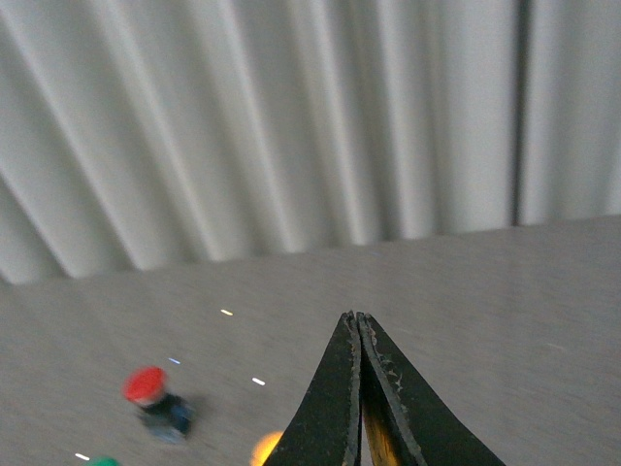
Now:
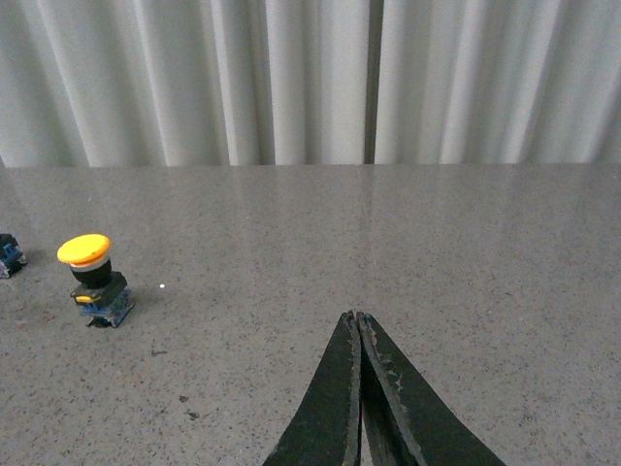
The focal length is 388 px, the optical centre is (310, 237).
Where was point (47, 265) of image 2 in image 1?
[211, 418]
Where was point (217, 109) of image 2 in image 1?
[334, 185]
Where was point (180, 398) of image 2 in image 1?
out of view
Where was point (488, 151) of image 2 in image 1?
out of view
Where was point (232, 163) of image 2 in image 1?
[355, 239]
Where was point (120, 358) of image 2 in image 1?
out of view
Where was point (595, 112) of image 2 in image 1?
out of view
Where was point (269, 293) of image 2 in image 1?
out of view
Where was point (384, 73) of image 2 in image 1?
[532, 123]
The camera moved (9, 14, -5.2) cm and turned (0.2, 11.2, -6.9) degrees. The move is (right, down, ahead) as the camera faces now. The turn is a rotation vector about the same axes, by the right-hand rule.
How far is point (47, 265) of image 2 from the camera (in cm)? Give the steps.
In image 1: (211, 418)
Lens distortion: small
With the camera's turn undone = (211, 418) rotated by (-0.2, -11.2, 6.9) degrees = (101, 415)
Parallax in y = 415 - 265 = 150 px
Pixels from centre = 415 - 237 = 178 px
Depth = (focal length × move down - pixels from centre × move ahead) / parallax = (388 × 14 - 178 × (-5.2)) / 150 = (5432 - (-925.6)) / 150 = 6357.6 / 150 = 42.4 cm
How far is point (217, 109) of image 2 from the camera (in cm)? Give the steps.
In image 1: (334, 185)
Lens distortion: small
With the camera's turn undone = (334, 185) rotated by (-0.2, -11.2, 6.9) degrees = (264, 185)
Parallax in y = 185 - 109 = 76 px
Pixels from centre = 185 - 237 = -52 px
Depth = (focal length × move down - pixels from centre × move ahead) / parallax = (388 × 14 - (-52) × (-5.2)) / 76 = (5432 - 270.4) / 76 = 5161.6 / 76 = 67.9 cm
